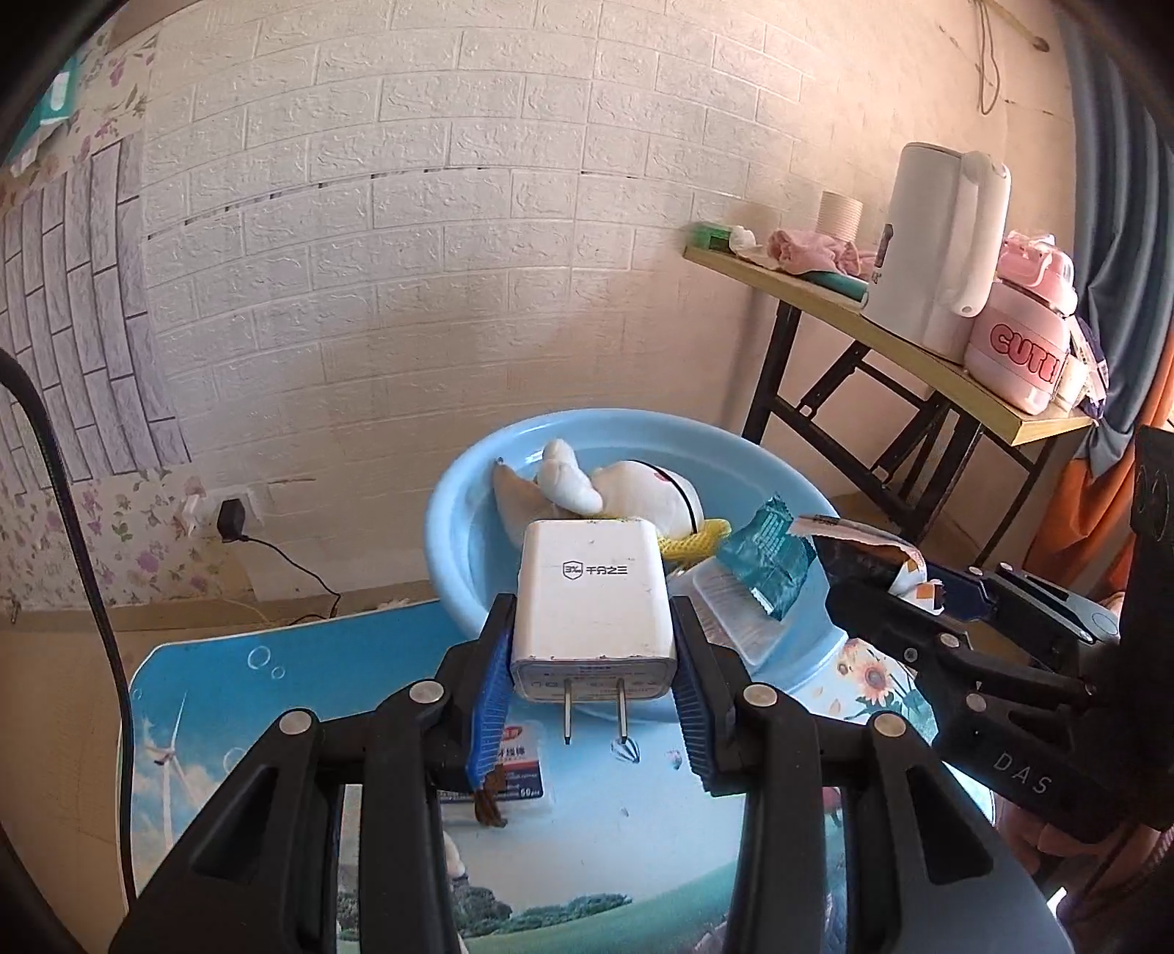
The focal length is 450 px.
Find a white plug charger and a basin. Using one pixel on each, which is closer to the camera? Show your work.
White plug charger: pixel (594, 594), depth ≈ 10.8 cm
Basin: pixel (469, 514), depth ≈ 26.9 cm
Comparison: 10.8 < 26.9
Closer to the camera: white plug charger
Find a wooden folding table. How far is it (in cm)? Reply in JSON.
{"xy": [917, 352], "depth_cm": 33.1}
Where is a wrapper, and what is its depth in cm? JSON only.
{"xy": [858, 550], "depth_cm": 13.3}
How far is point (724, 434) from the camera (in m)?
0.343
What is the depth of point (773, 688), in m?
0.077
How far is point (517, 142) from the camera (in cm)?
48.4
